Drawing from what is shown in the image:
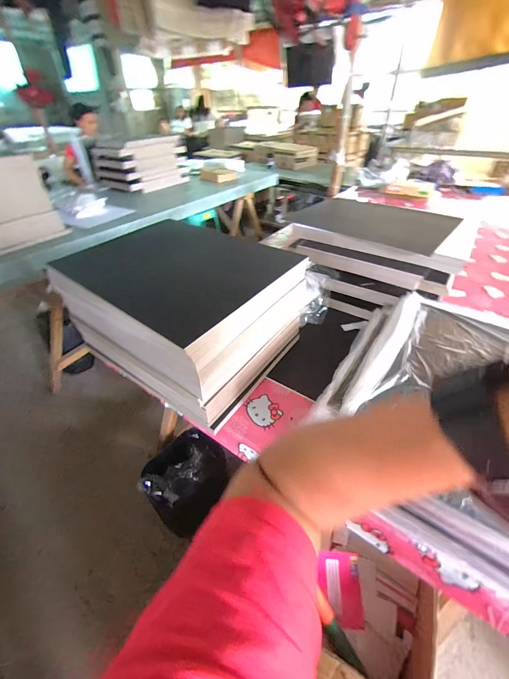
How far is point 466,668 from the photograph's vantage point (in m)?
0.902

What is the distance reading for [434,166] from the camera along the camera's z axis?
212.0 centimetres

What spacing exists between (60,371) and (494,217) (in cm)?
262.9

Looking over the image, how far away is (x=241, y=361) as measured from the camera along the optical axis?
2.056 ft

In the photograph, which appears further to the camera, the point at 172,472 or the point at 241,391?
the point at 172,472

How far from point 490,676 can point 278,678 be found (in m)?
1.370

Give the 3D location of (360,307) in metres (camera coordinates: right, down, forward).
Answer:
(0.316, -0.096, 0.857)

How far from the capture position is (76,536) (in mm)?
1433

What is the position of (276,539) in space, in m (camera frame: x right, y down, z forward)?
(0.013, 0.124, 0.179)

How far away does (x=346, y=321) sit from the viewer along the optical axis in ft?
2.843

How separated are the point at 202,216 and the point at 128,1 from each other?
1.323 metres

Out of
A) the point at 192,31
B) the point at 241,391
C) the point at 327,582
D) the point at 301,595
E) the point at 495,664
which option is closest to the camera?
the point at 301,595

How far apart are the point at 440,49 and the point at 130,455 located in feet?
10.215

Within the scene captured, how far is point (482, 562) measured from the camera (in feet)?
1.358

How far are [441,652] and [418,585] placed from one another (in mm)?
450

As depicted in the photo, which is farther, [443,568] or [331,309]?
[331,309]

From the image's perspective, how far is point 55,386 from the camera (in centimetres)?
174.2

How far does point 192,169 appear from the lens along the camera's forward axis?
252.4 cm

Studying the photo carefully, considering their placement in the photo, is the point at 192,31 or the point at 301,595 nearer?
the point at 301,595

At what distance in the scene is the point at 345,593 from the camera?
75.3 centimetres

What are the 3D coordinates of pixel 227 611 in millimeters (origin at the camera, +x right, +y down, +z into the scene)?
(-13, 138, 146)

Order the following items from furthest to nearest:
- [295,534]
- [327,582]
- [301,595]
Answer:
[327,582] > [295,534] > [301,595]

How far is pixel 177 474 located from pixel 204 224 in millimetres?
2090
